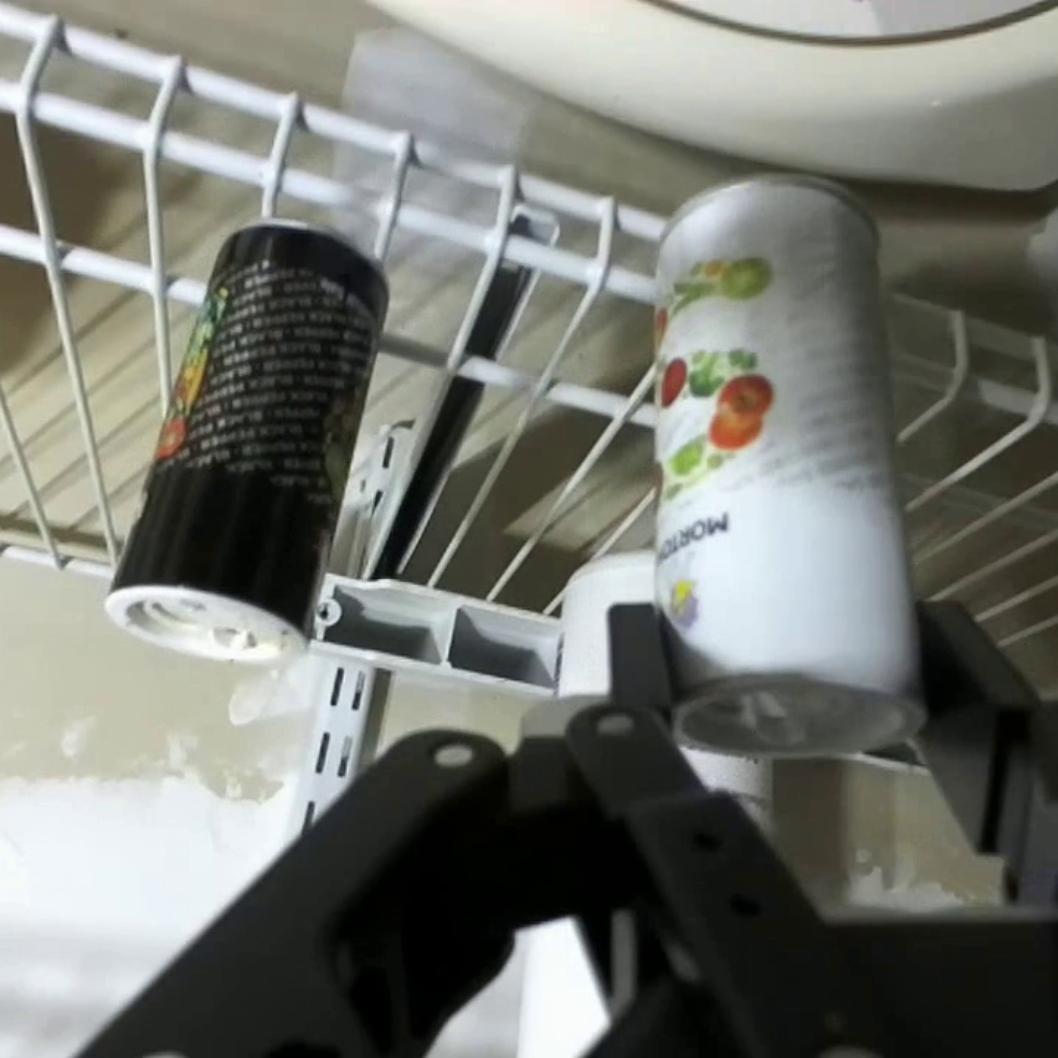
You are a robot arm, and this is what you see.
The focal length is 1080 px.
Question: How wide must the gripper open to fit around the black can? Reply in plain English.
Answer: It measures about 3.9 centimeters.

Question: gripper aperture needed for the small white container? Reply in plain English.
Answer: Roughly 3.6 centimeters.

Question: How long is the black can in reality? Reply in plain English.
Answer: It comes to about 10.0 centimeters.

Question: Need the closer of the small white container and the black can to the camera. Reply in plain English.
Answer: The small white container is closest.

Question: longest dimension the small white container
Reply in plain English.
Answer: It's 9.7 centimeters long.

